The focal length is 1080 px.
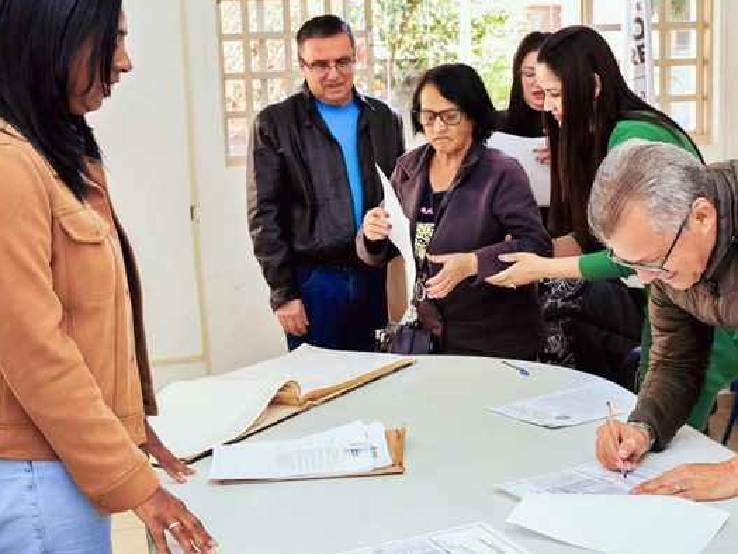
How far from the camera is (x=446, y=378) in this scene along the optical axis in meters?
2.51

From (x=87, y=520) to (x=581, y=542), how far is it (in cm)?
70

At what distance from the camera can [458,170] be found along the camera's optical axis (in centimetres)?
288

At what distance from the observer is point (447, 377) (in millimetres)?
2523

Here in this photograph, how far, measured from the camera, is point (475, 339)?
2857 millimetres

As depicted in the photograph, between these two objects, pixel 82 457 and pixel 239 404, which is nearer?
pixel 82 457

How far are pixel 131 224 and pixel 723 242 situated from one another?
3026 mm

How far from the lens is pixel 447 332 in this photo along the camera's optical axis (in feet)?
9.41

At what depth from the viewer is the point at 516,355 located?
2.87 meters

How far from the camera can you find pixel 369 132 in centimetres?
353

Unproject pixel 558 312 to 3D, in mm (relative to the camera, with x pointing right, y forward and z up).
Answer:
(604, 3406, -114)

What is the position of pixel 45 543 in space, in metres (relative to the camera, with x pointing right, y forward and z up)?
(-0.44, 1.49, -0.36)

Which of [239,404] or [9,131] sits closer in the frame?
[9,131]

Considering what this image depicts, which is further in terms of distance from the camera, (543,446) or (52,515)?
(543,446)

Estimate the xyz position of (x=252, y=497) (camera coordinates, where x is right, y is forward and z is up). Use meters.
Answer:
(-0.19, 1.83, -0.37)

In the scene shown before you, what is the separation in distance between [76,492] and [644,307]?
1923 mm

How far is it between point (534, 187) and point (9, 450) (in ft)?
6.93

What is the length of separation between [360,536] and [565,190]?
126cm

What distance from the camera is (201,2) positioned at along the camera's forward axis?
13.8ft

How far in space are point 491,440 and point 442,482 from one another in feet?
0.79

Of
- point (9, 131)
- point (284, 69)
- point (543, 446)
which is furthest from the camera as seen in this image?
point (284, 69)

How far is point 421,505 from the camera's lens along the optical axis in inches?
68.7

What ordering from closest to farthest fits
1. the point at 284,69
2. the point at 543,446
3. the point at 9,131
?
the point at 9,131 → the point at 543,446 → the point at 284,69
